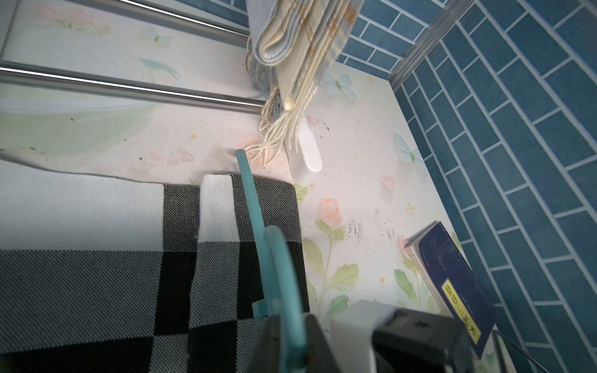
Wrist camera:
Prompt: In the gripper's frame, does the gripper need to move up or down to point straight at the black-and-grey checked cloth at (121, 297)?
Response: Down.

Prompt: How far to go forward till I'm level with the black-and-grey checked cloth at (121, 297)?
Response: 68 mm.

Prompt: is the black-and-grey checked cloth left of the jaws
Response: Yep.

